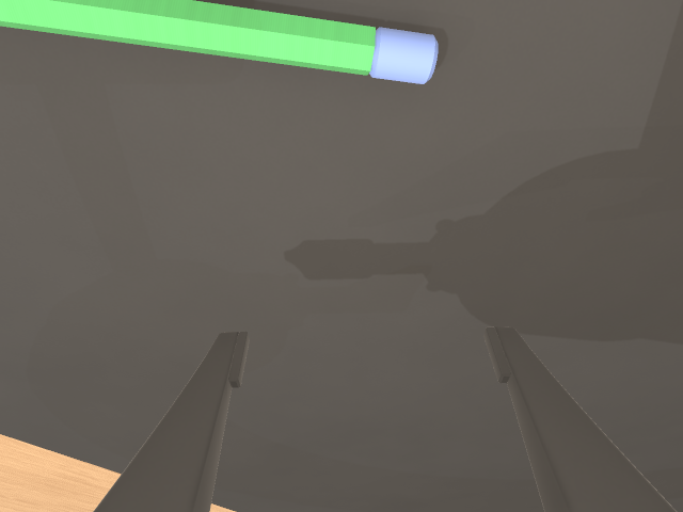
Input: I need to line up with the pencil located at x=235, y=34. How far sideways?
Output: 1.1in to the left
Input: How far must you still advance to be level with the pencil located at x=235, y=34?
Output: Around 0.9in
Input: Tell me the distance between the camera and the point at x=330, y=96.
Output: Around 4.0in
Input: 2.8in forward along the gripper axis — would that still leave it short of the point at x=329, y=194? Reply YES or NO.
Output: NO
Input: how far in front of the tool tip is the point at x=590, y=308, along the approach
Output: Around 1.4in
